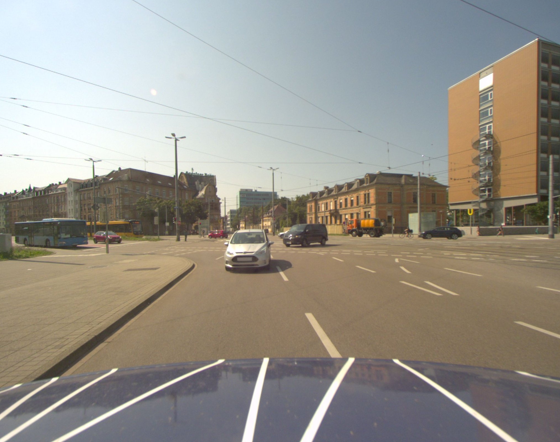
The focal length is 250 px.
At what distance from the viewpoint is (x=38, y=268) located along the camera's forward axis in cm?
1081

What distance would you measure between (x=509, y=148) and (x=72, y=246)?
8045 centimetres

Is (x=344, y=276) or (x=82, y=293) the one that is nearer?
(x=82, y=293)

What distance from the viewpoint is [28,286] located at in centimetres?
755

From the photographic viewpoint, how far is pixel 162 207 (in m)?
63.7

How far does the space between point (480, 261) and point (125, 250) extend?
25217 millimetres

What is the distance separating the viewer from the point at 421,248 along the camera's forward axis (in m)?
19.2

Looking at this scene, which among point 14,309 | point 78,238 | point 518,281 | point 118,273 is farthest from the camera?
point 78,238

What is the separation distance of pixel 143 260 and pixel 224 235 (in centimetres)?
2766

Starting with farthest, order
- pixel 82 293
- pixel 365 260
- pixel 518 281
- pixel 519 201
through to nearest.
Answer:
pixel 519 201 → pixel 365 260 → pixel 518 281 → pixel 82 293

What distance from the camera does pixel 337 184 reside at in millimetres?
73165

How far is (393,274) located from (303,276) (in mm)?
3122

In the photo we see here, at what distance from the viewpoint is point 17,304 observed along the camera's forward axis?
5.54 metres

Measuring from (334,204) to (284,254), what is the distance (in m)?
60.2

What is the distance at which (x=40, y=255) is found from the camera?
52.3 ft

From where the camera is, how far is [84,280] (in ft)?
27.3

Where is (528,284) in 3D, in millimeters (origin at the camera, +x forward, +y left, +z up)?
(7523, -7056, -1823)

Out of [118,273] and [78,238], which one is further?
[78,238]

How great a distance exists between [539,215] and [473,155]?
20.4 meters

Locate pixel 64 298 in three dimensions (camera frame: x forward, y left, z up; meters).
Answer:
(5.93, 5.39, -1.94)

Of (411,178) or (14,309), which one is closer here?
(14,309)

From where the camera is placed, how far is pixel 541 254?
14.9 metres

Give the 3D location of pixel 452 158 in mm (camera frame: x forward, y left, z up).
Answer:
(69737, -45143, 16278)
